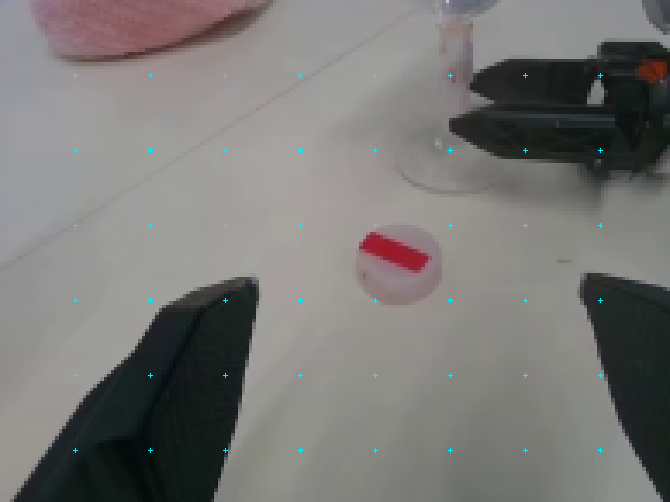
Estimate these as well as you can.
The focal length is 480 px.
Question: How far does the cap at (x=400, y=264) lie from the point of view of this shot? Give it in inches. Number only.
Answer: 8.1

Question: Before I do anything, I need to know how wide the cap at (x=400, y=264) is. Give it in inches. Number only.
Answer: 1.5

